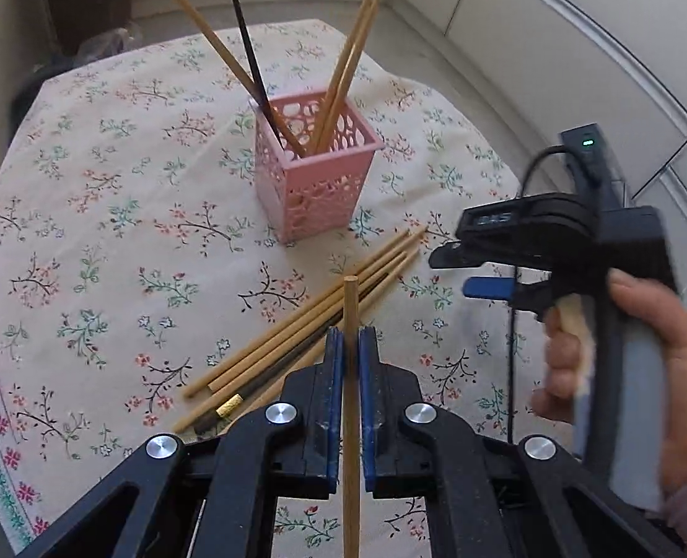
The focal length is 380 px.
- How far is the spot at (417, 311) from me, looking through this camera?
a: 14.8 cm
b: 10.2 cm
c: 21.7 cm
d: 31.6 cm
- d: 31.6 cm
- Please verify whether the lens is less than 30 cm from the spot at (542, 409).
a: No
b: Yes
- b: Yes
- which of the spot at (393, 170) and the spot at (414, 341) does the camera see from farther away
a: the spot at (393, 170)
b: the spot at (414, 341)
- a: the spot at (393, 170)
